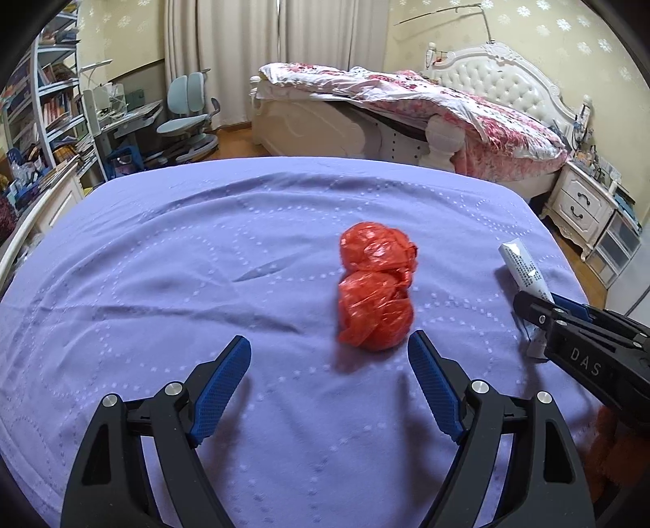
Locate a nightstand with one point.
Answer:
(581, 203)

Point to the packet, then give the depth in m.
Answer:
(524, 266), 0.144 m

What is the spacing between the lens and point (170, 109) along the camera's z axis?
151.9cm

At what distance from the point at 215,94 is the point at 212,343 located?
2.692 m

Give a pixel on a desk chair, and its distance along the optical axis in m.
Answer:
(191,118), 1.543 m

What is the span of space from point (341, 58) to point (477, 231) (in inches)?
118.26

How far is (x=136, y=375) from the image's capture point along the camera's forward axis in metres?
0.110

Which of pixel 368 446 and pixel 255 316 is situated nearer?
pixel 368 446

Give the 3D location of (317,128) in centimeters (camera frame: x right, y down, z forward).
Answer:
(-3.9, -61.8, 94.3)

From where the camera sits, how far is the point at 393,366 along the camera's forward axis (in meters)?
0.127

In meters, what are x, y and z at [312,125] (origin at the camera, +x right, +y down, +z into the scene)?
(-0.065, -0.662, 0.980)

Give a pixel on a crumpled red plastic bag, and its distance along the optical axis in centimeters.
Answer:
[376, 291], 12.0 centimeters

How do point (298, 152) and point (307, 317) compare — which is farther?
point (298, 152)

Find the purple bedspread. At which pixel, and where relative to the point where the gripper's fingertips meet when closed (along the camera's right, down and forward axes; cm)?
(163, 252), offset (-14.1, -5.3, 5.1)

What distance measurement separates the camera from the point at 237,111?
82.09 inches

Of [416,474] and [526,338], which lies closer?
[416,474]

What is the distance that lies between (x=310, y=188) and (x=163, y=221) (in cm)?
15.6

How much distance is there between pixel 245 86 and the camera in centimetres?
190.6

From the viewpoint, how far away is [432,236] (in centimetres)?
20.1

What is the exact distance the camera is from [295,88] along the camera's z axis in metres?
0.899

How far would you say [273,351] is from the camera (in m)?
0.132

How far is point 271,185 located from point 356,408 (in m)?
0.225

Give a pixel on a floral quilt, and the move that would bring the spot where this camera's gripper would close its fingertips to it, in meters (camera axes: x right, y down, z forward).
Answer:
(447, 102), offset (0.245, -0.381, 0.242)
